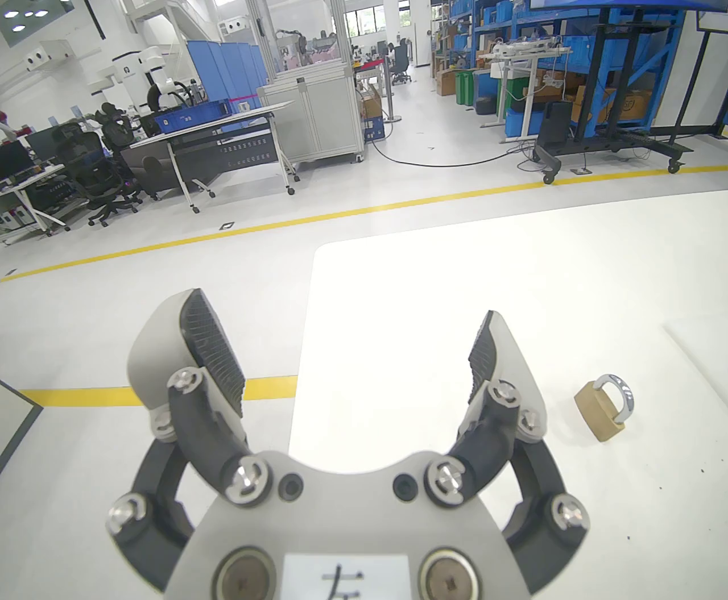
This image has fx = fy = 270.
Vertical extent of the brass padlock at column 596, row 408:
2.4in.
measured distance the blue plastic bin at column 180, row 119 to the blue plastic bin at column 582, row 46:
138.8in.
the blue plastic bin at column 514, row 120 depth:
108.1in.
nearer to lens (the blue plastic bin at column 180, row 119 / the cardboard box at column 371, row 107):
The blue plastic bin.
